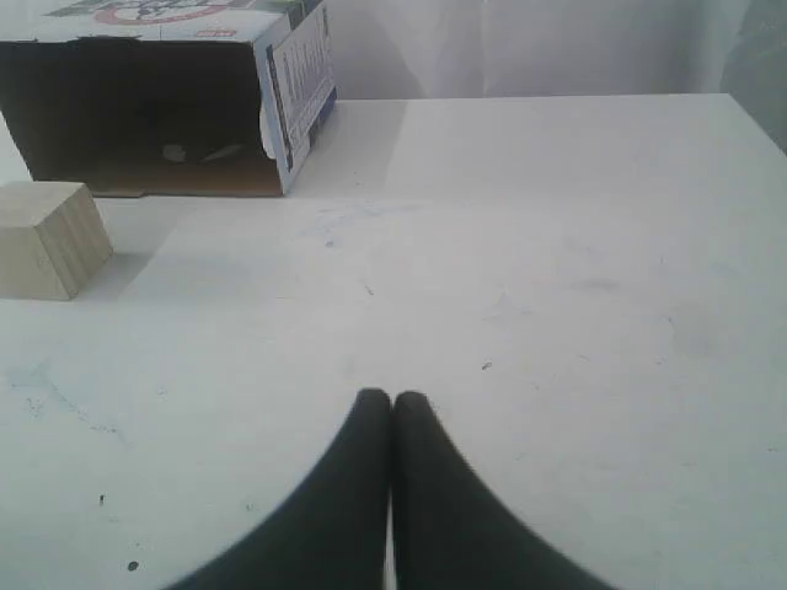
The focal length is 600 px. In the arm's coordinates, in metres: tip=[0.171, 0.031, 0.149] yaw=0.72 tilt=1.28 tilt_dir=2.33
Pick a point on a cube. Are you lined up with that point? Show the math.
Cube: at (47, 239)
Where the gripper would land if it went straight down: below the image
Gap right in the image ≈ -0.236 m
Gap up in the image ≈ 0.257 m
Image right, in the arm's axes = (cos(yaw), sin(yaw)) = (cos(0.72), sin(0.72)) = (0.752, 0.659)
Image up, in the arm's axes = (-sin(yaw), cos(yaw)) = (-0.659, 0.752)
Move = gap right × image right + gap up × image up = -0.236 × (0.752, 0.659) + 0.257 × (-0.659, 0.752) = (-0.347, 0.038) m
Target = tip + move = (0.171, 0.031) + (-0.347, 0.038) = (-0.176, 0.069) m
Length of the move = √((-0.347)² + 0.038²) = 0.349 m
Lined up (within 0.02 m)? 0.349 ≥ 0.02, so no
